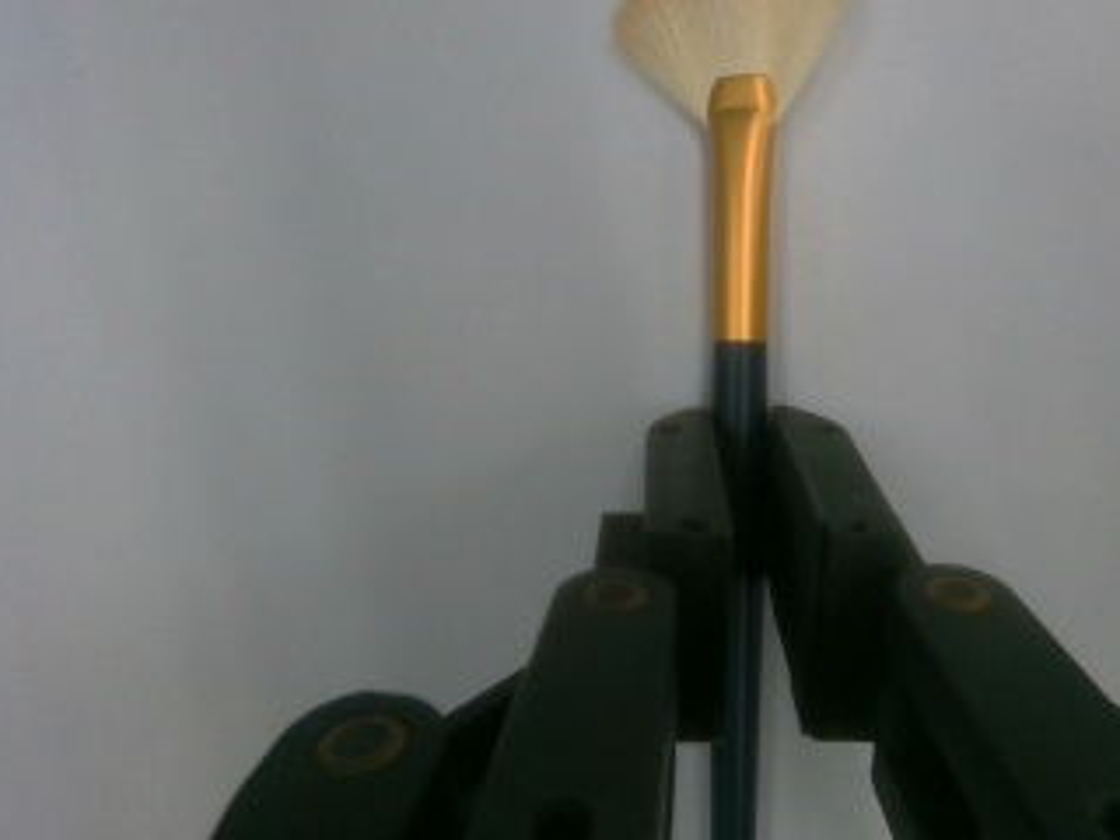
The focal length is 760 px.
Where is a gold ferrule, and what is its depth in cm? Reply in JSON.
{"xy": [743, 99], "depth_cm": 9.6}
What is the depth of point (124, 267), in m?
0.111
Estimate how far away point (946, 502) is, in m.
0.113
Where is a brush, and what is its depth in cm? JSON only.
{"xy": [726, 54], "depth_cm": 10.3}
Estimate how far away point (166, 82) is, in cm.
10.9
